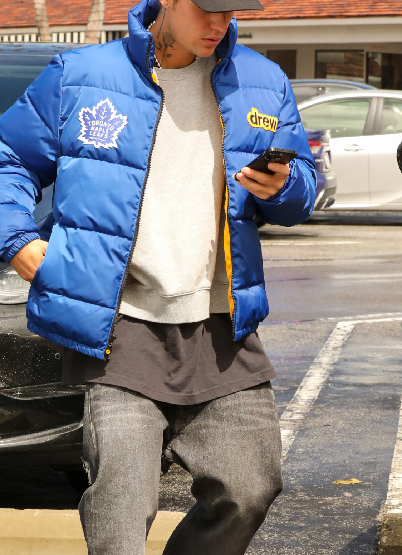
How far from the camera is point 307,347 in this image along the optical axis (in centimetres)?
826

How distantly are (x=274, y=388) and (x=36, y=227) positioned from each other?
158 inches

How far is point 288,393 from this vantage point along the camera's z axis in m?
6.91

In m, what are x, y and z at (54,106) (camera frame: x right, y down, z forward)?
(-0.36, -0.41, 3.07)

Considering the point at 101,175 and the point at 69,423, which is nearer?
the point at 101,175

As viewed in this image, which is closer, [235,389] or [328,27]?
[235,389]

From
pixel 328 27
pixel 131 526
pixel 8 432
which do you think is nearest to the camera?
pixel 131 526

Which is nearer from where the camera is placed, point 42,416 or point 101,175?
point 101,175

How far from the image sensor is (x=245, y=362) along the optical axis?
3.17 meters

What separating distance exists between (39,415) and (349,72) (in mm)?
30474

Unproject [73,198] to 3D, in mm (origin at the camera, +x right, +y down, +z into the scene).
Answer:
(-302, -188, 2987)

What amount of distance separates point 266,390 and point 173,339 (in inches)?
12.6

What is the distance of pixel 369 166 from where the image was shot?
16.2 m

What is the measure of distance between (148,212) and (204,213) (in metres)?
0.14

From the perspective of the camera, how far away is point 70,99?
304 cm

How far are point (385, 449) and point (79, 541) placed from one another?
2.04 meters

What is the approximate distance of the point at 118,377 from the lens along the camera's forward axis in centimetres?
298

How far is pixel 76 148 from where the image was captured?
3.02 m

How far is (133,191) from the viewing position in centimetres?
298

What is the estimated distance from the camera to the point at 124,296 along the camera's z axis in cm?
306

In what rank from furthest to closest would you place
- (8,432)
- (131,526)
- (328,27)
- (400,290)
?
(328,27) → (400,290) → (8,432) → (131,526)

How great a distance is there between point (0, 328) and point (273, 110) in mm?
1434

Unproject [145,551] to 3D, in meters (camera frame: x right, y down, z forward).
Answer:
(-0.15, 0.76, 3.44)
